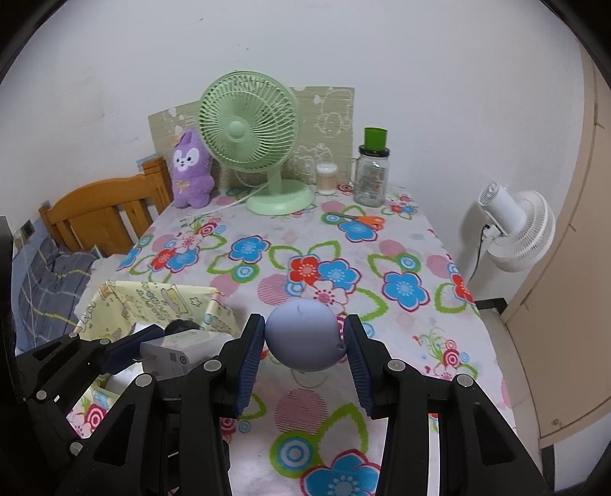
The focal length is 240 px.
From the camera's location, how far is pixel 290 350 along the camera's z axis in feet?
0.369

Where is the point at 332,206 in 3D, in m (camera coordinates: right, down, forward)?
(0.067, -0.130, 0.545)

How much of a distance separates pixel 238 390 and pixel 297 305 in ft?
0.204

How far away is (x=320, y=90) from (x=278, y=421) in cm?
66.6

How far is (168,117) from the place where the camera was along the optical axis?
1.660ft

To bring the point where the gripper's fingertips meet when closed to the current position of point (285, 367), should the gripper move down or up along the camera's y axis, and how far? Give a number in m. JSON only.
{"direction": "down", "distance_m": 0.093}

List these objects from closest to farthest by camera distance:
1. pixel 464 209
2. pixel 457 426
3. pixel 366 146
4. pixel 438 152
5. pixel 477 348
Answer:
pixel 457 426, pixel 477 348, pixel 366 146, pixel 438 152, pixel 464 209

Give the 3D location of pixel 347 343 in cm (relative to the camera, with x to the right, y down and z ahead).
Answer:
(2.1, 3.9, 10.7)

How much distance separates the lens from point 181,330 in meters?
0.240

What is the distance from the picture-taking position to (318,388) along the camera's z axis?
242mm

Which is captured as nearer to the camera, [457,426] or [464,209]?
[457,426]

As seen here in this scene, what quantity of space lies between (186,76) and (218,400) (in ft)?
2.356

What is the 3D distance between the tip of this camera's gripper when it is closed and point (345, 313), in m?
0.204

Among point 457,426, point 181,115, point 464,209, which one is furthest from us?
point 464,209

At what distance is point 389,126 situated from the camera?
531 mm

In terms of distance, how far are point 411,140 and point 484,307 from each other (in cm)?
111.4

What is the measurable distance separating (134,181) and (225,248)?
1.580 ft

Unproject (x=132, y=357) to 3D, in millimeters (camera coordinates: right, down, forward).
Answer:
(-110, 62, 112)

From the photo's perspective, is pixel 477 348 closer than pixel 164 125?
Yes

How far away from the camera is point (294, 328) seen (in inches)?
4.57

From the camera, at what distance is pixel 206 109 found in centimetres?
35.4

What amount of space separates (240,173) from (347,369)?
594 mm

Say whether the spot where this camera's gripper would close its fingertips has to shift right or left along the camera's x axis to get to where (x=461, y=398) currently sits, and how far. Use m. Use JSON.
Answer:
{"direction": "right", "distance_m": 0.051}

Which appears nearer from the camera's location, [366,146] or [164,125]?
[366,146]

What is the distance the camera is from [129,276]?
1.292ft

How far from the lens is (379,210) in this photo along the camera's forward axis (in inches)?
20.90

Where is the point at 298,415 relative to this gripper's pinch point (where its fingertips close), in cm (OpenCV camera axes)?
(-0.6, 13.3, 8.9)
